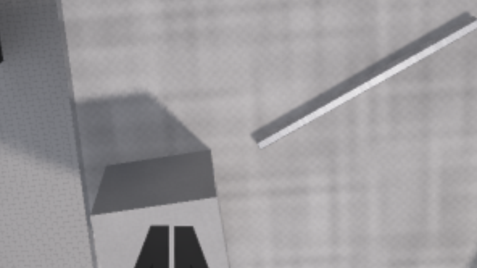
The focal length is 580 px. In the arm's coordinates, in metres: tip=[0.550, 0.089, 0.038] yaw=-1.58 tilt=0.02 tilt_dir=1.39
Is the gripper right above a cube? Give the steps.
Cube: at (158, 202)
Spot straight below the gripper: (176, 129)
Offset right in the picture ≈ -0.004 m
Offset up in the picture ≈ -0.008 m
Picture right, in the arm's axes = (cos(yaw), sin(yaw)) = (cos(-1.58), sin(-1.58)) = (-0.009, -1.000)
Picture up, in the arm's axes = (-sin(yaw), cos(yaw)) = (1.000, -0.009)
Move = offset right · picture right + offset up · picture up = -0.004 · (-0.009, -1.000) + (-0.008) · (1.000, -0.009) = (-0.008, 0.004) m
Goal = tip + move = (0.550, 0.089) + (-0.008, 0.004) = (0.542, 0.093) m
Distance to move = √((-0.008)² + 0.004²) = 0.009 m
Lined up (within 0.02 m)? 0.009 < 0.02, so yes
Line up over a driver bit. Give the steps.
Driver bit: at (369, 81)
Spot straight below the gripper: (176, 129)
Offset right in the picture ≈ 0.054 m
Offset up in the picture ≈ 0.016 m
Picture right, in the arm's axes = (cos(yaw), sin(yaw)) = (cos(-1.58), sin(-1.58)) = (-0.009, -1.000)
Picture up, in the arm's axes = (-sin(yaw), cos(yaw)) = (1.000, -0.009)
Move = offset right · picture right + offset up · picture up = 0.054 · (-0.009, -1.000) + 0.016 · (1.000, -0.009) = (0.016, -0.054) m
Goal = tip + move = (0.550, 0.089) + (0.016, -0.054) = (0.566, 0.035) m
Distance to move = √(0.016² + (-0.054)²) = 0.056 m
Already lined up (within 0.02 m)? 0.056 ≥ 0.02, so no
